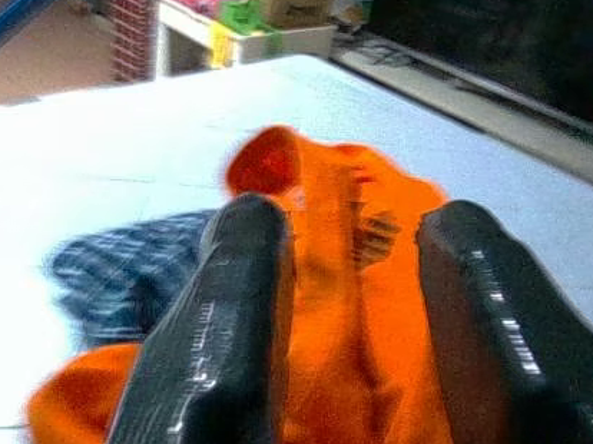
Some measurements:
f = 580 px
1. Estimate the camera's range to the orange shirt at (345,347). (Unit: centimetres) Leave out the unit.
20.4
2. how much further is pixel (138,255) than pixel (32,424) from the cam
(Unit: centimetres) Leave out the unit.
14.2
3. Between pixel (272,123) and pixel (121,311), which is further from where the shot was taken?
pixel (272,123)
4. Which one is deeper in the image, pixel (347,242) or pixel (487,277)?
pixel (347,242)
5. distance camera pixel (337,195)
(Unit: centimetres) Leave out the unit.
28.1
